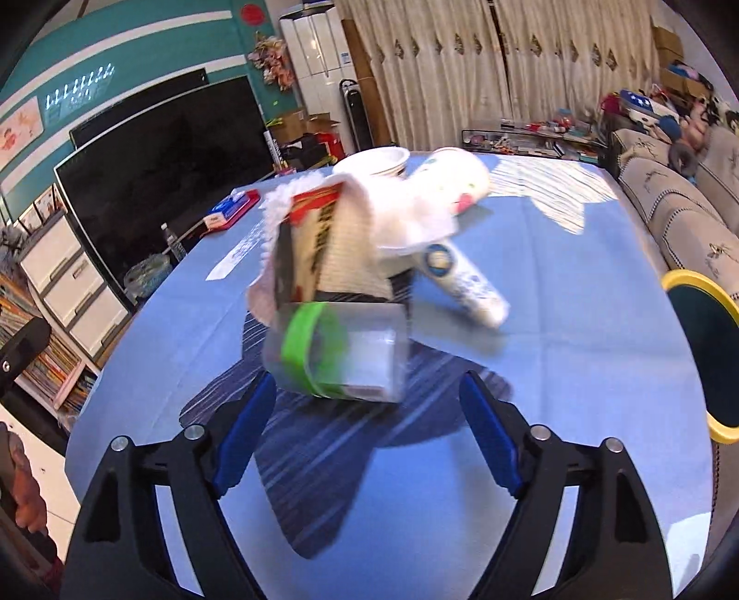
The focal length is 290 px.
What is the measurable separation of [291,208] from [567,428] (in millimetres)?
192

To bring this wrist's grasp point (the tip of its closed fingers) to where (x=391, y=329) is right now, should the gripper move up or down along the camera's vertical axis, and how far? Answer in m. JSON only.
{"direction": "up", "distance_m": 0.024}

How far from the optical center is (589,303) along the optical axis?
161 millimetres

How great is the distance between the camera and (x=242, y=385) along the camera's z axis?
0.18 meters

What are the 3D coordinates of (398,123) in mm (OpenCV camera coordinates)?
(310, -1760, 2384)

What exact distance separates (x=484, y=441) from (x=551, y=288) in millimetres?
151

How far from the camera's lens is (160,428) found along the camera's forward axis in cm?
16.8

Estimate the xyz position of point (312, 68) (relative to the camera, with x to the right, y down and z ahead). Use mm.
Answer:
(-465, -2024, 1798)

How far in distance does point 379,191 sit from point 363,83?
2693mm

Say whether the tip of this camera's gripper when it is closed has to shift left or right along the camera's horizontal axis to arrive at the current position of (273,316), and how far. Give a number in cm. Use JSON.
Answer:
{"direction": "left", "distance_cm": 5.5}

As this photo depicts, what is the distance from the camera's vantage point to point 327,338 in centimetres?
14.0

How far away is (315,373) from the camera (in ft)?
0.45

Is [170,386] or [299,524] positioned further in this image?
[170,386]

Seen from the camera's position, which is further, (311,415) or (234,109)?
(234,109)

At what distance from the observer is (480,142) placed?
6.574 ft

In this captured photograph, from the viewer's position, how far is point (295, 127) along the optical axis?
1795mm

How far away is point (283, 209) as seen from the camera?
147mm

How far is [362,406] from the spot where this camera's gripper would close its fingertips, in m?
0.04

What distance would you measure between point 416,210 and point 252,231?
0.968 feet

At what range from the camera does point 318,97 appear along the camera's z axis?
2000 millimetres

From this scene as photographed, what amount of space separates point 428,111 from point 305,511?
2.87 m

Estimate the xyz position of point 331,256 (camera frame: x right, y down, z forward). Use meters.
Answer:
(-0.023, -0.029, 0.180)

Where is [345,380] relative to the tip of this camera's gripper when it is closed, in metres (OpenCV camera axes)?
(-0.011, 0.001, 0.004)

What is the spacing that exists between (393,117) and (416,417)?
2.91m

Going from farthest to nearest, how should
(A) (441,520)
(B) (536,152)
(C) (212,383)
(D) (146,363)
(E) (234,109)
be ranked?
(B) (536,152) → (E) (234,109) → (D) (146,363) → (C) (212,383) → (A) (441,520)

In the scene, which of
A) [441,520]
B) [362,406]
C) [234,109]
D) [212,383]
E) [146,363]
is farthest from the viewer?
[234,109]

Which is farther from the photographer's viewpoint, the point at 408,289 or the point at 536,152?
the point at 536,152
